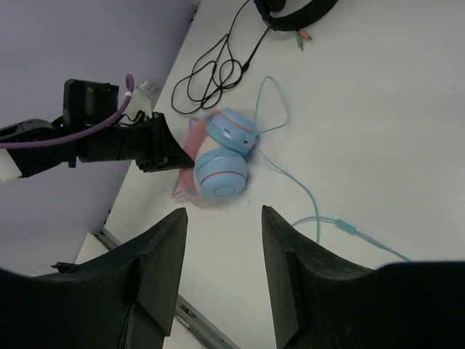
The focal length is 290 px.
Input: The gripper must shift which way to line up with the headphones at pixel (221, 137), left or right?
Output: left
Input: how far ahead along the gripper direction is the headphones at pixel (221, 137)
(Unit: cm)
Output: 24.2 cm
